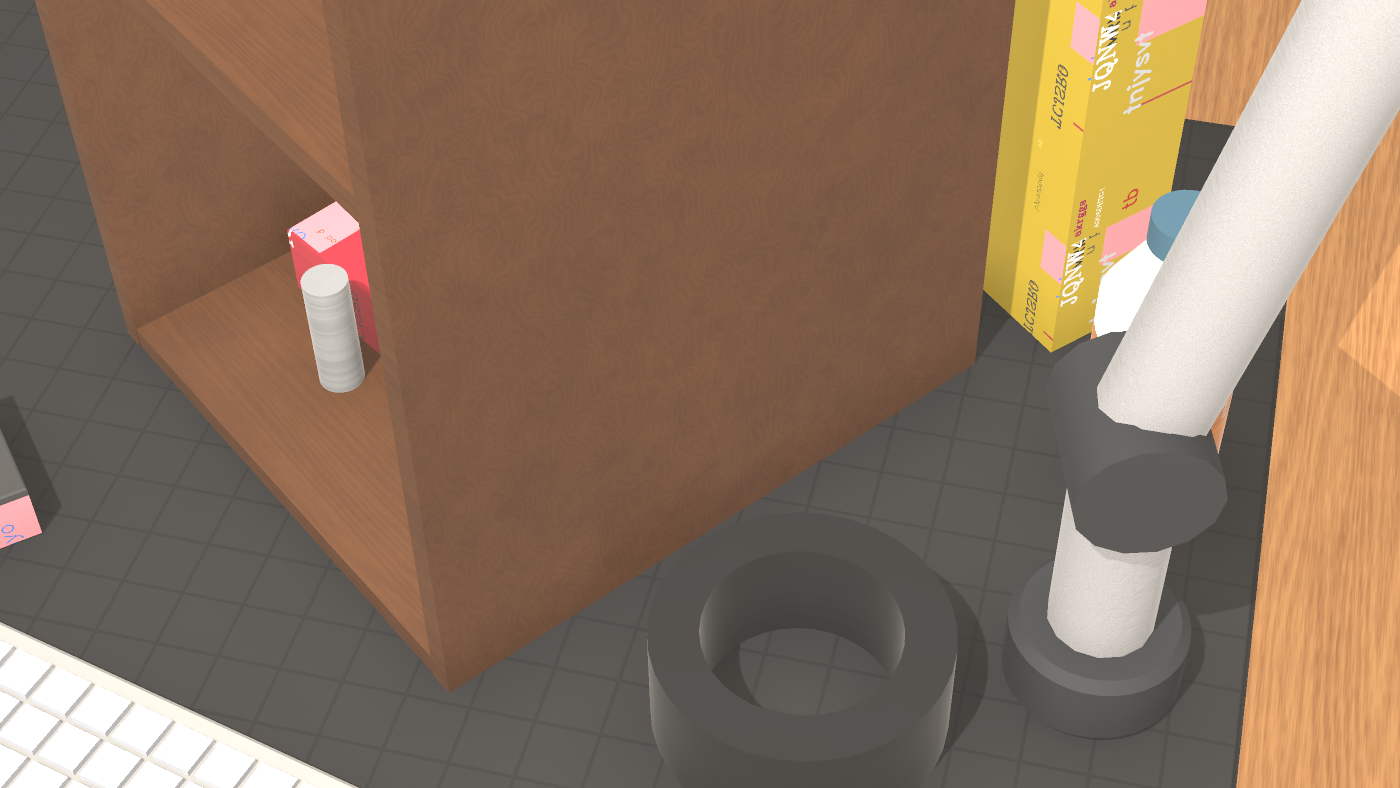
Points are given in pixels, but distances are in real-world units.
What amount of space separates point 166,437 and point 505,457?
226 millimetres

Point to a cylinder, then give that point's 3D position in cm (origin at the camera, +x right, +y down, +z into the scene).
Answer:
[333,327], at (-15.3, -2.8, 92.7)

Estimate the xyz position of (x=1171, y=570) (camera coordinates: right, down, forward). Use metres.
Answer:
(0.191, 0.071, 0.897)

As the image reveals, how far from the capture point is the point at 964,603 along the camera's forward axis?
886 mm

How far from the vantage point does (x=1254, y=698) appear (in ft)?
5.540

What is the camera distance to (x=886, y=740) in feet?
2.572

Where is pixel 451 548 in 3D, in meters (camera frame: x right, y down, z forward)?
(-0.090, 0.056, 0.805)

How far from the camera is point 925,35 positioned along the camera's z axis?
2.661ft

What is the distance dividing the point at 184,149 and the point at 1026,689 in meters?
0.418

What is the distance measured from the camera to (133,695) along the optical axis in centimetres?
84.3

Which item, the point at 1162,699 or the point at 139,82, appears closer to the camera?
the point at 1162,699

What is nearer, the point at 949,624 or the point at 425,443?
the point at 425,443

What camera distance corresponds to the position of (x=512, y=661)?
86.9 centimetres

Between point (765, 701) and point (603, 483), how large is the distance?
0.105 m

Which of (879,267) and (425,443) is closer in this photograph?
(425,443)

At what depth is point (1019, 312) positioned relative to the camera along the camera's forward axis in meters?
0.990

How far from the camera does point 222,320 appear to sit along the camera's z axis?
3.238 feet

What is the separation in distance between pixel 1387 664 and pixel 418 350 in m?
1.182
